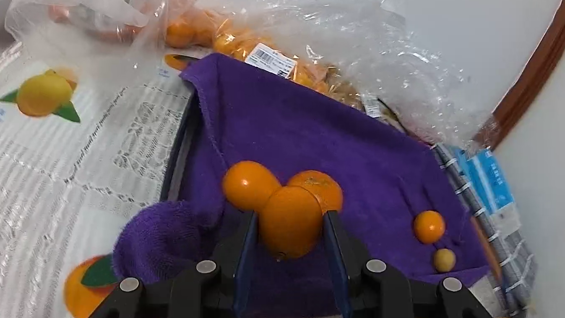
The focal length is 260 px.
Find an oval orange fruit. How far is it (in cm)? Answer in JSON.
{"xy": [290, 219], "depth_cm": 11.3}
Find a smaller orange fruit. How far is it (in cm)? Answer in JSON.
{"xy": [430, 224], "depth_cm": 22.3}
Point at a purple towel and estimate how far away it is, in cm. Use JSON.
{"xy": [264, 119], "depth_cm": 24.8}
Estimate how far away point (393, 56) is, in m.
0.401
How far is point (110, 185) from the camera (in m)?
0.129
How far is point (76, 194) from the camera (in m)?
0.112
